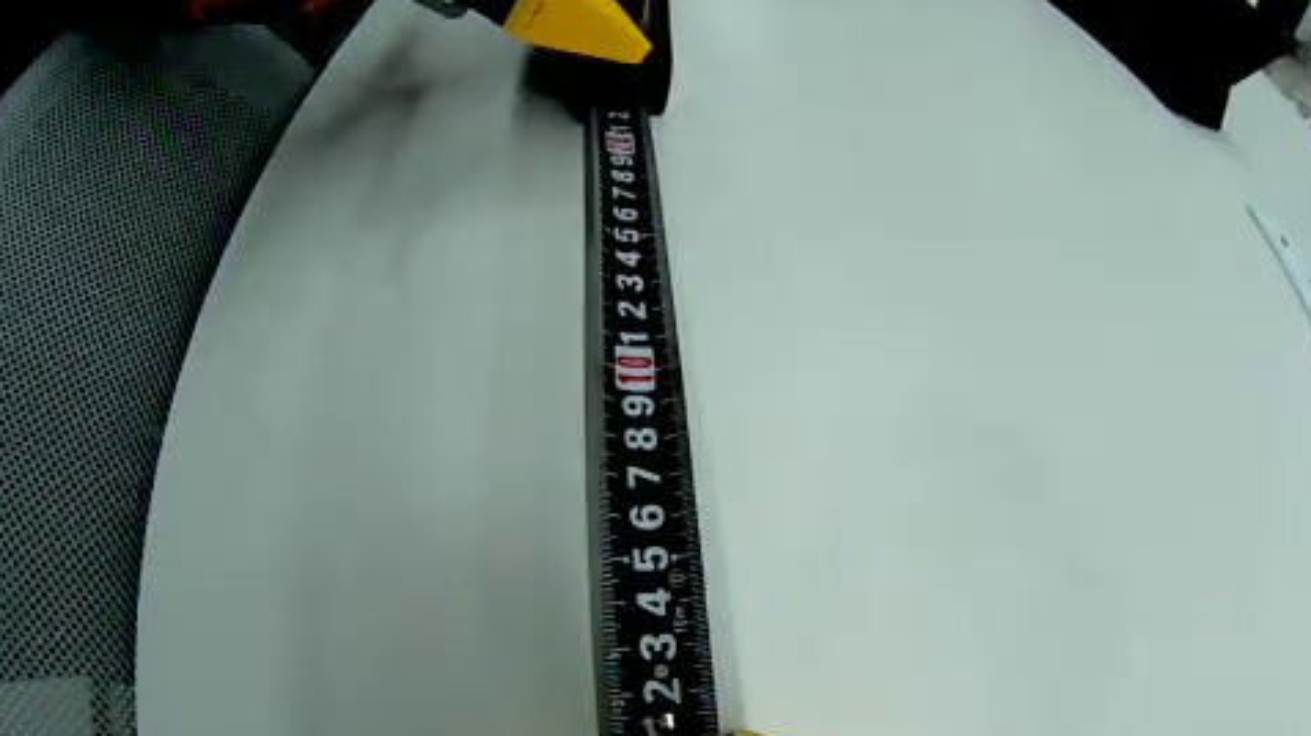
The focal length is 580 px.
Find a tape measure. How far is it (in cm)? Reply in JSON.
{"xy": [650, 600], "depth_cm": 11.9}
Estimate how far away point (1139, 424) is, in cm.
15.2
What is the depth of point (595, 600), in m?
0.138
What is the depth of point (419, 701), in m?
0.131
